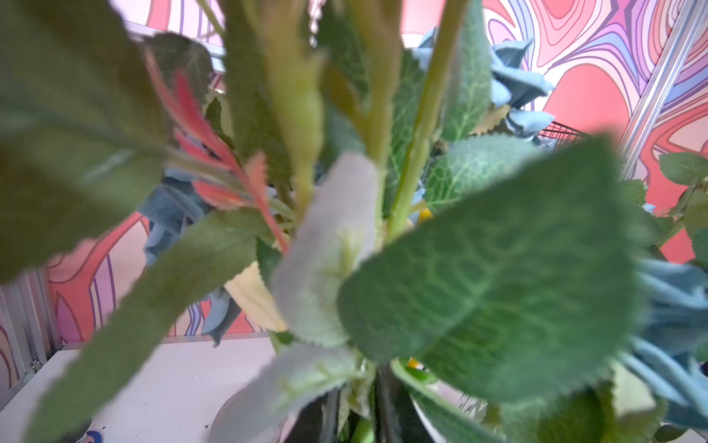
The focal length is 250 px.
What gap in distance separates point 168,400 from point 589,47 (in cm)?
101.4

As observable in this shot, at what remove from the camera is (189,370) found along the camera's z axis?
407 mm

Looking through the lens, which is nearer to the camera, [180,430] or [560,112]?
[180,430]

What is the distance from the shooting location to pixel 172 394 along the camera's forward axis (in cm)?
36.7

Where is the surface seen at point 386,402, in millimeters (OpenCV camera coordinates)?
(8, 46, 66)

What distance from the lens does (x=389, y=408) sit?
6.4cm

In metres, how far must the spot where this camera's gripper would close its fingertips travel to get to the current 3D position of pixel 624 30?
0.88

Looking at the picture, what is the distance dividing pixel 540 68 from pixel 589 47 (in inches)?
5.06

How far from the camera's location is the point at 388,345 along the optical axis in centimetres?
6.2

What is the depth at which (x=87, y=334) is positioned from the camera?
0.43 m

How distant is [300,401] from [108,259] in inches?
20.56

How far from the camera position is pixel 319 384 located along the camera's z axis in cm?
6.9

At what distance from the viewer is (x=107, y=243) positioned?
401 millimetres

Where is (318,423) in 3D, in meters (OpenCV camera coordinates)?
(-0.009, 0.048, 0.061)

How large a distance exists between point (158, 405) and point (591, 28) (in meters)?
1.03

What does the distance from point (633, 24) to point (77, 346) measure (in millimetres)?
1267

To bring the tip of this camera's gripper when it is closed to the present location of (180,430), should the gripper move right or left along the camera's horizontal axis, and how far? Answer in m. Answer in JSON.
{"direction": "left", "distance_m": 0.234}

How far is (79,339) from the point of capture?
0.43 meters

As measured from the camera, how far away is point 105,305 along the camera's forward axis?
0.43 m

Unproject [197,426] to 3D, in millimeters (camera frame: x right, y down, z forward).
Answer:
(-215, 265, 336)

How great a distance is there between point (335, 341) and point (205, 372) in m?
0.46

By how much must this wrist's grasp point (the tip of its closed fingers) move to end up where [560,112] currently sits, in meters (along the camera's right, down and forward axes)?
(0.479, -0.282, 0.483)
